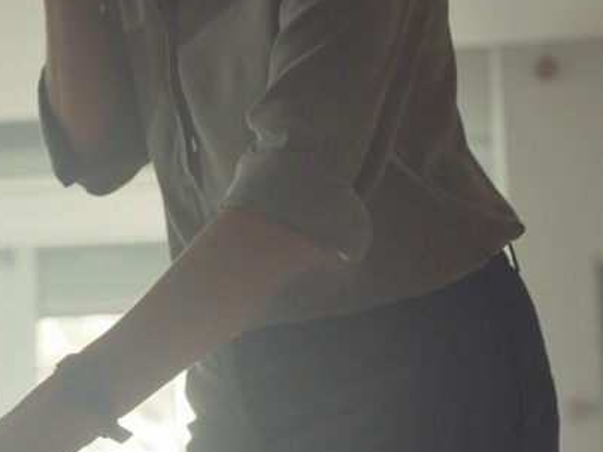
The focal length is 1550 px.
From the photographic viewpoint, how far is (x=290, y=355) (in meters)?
1.18

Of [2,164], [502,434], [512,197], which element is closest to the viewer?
[502,434]

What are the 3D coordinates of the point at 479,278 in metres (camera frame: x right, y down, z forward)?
(0.13, 0.04, 1.22)

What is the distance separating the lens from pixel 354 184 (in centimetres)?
108

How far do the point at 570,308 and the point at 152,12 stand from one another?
7.13 m

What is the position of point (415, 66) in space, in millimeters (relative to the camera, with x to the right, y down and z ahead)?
(84, -119, 1179)

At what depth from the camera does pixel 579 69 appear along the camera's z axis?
8495mm

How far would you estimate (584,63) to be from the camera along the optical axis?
8498 millimetres

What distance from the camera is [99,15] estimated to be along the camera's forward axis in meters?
1.41

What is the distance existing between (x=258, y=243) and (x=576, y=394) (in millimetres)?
7460

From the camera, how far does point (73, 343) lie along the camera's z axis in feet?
45.3

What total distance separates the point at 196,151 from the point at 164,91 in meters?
0.07

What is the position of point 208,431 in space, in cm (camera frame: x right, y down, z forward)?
(-8, 16, 125)

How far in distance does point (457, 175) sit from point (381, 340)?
0.15 m

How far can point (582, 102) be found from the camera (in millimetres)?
8472

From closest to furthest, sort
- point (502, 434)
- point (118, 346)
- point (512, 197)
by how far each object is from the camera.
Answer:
1. point (118, 346)
2. point (502, 434)
3. point (512, 197)

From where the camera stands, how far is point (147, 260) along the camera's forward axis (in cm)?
1318

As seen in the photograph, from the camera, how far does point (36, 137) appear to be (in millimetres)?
10449

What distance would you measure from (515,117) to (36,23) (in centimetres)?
266

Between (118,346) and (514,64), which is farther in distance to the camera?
(514,64)

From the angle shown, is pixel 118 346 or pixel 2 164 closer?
pixel 118 346

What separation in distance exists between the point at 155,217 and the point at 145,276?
0.86 m
